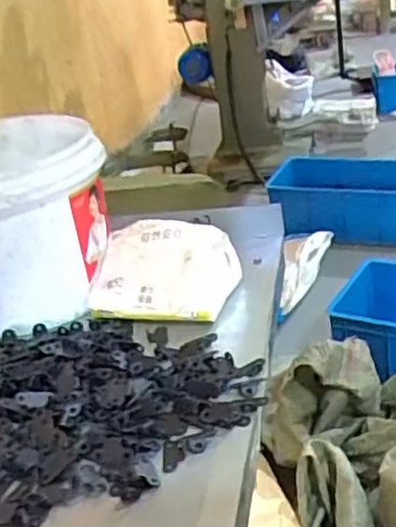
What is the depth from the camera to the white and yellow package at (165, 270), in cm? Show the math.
Edges: (95, 276), (242, 276)
Physical size parallel to the image plane ≈ 13.4 cm
Size in the image = 242 − 95 = 147 px
Focal length ≈ 700 px
Depth = focal length × physical size / size in the image = 700 × 13.4 / 147 = 63.8 cm
